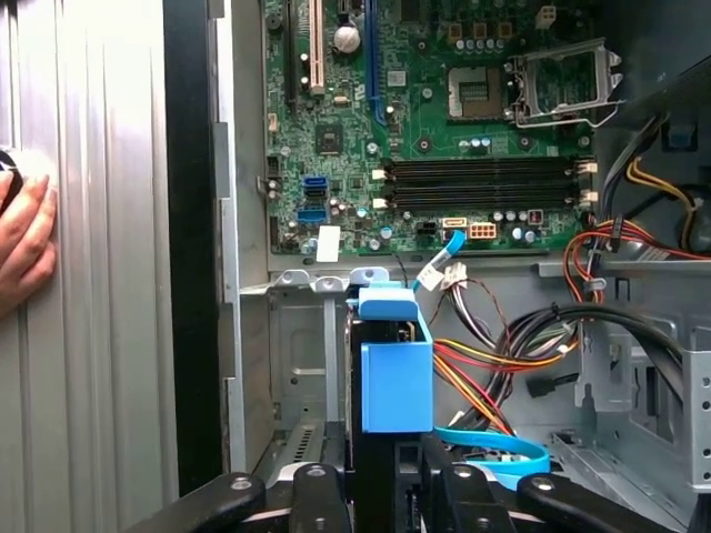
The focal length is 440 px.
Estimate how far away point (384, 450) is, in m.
0.126
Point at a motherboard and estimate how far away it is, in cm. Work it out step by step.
Pixel: (426, 119)
Opposite edges: (266, 127), (593, 127)
Span in pixels = 593 - 266 = 327 px
Real span ≈ 24.3 cm
Distance = focal length * real span / span in pixels = 440 * 24.3 / 327 = 32.7 cm
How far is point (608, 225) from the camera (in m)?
0.297
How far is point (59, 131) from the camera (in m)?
0.359
